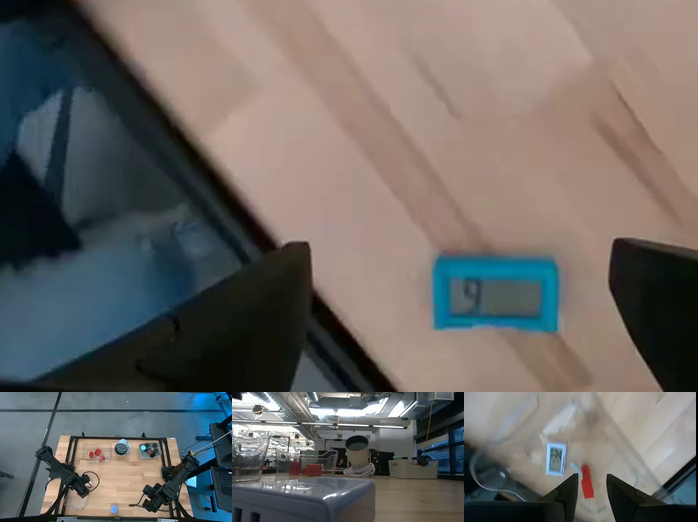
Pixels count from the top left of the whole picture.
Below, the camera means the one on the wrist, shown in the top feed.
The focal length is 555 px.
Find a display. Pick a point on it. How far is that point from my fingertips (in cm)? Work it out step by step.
Where the fingertips would meet: at (469, 268), depth ≈ 10.9 cm
Display: at (497, 294), depth ≈ 27.9 cm
Ahead = object depth - fingertip depth = 27.9 - 10.9 = 17.0 cm
Right of the fingertips ≈ 3.1 cm
Down from the fingertips ≈ 4.2 cm
Straight-line distance = √(ahead² + right² + down²) = √(17.0² + 3.1² + 4.2²) = 17.8 cm
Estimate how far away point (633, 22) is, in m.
0.253
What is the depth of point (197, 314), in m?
0.073
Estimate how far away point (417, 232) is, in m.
0.291
